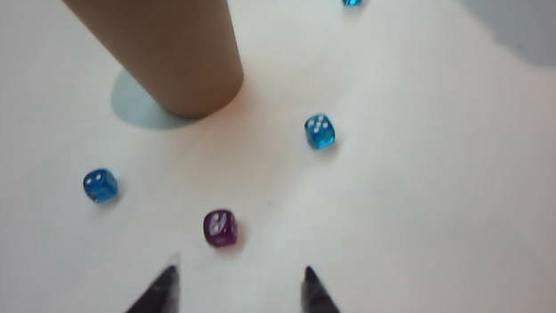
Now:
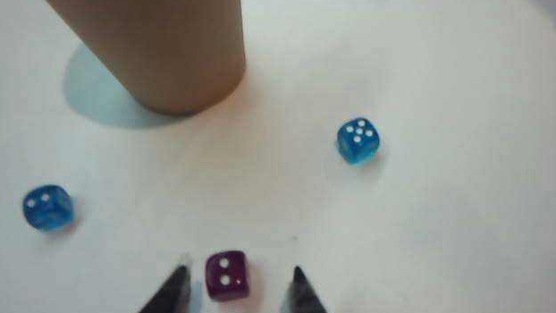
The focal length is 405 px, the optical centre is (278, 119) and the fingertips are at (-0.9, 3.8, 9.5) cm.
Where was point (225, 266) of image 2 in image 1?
[217, 220]
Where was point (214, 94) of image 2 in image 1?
[218, 100]
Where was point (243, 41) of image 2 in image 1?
[239, 58]
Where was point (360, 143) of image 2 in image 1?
[319, 133]
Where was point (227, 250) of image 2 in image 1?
[220, 209]
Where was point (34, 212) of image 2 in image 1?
[91, 187]
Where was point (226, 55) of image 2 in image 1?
[224, 70]
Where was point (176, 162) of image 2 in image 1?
[190, 152]
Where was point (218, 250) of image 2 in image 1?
[213, 209]
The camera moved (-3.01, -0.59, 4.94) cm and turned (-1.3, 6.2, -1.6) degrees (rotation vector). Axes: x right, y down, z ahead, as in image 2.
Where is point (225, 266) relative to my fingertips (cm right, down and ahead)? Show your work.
Match in image 1: (217, 220)
Lens distortion: small
Corrected for the turn = (217, 220) rotated by (1.3, -6.2, 1.6) degrees = (169, 210)
Disparity in x = 169 − 225 = -56 px
Pixels from centre = 169 − 278 = -109 px
Depth = (focal length × move right − pixels from centre × move ahead) ÷ disparity = (405 × (-3.01) − (-109) × 4.94) ÷ (-56) = (-1219.05 − (-538.46)) ÷ (-56) = -680.59 ÷ (-56) = 12.2 cm
Right of the camera = (x − centre x) × depth ÷ focal length = (225 − 278) × 12.2 ÷ 405 = -1.6 cm
Down from the camera = (y − centre y) × depth ÷ focal length = (266 − 119) × 12.2 ÷ 405 = 4.4 cm
Offset = (right, down, depth) − fingertips = (-1.6, 4.4, 12.2) − (-0.9, 3.8, 9.5) = (-0.7, 0.6, 2.7) cm
Between the fingers? no
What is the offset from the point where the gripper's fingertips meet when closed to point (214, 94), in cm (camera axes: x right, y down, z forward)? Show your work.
Match in image 1: (218, 100)
Lens distortion: small
Corrected for the turn = (218, 100) rotated by (1.3, -6.2, 1.6) degrees = (173, 88)
Disparity in x = 173 − 214 = -41 px
Pixels from centre = 173 − 278 = -105 px
Depth = (focal length × move right − pixels from centre × move ahead) ÷ disparity = (405 × (-3.01) − (-105) × 4.94) ÷ (-41) = (-1219.05 − (-518.7)) ÷ (-41) = -700.35 ÷ (-41) = 17.1 cm
Right of the camera = (x − centre x) × depth ÷ focal length = (214 − 278) × 17.1 ÷ 405 = -2.7 cm
Down from the camera = (y − centre y) × depth ÷ focal length = (94 − 119) × 17.1 ÷ 405 = -1.1 cm
Offset = (right, down, depth) − fingertips = (-2.7, -1.1, 17.1) − (-0.9, 3.8, 9.5) = (-1.8, -4.9, 7.6) cm
Between the fingers? no
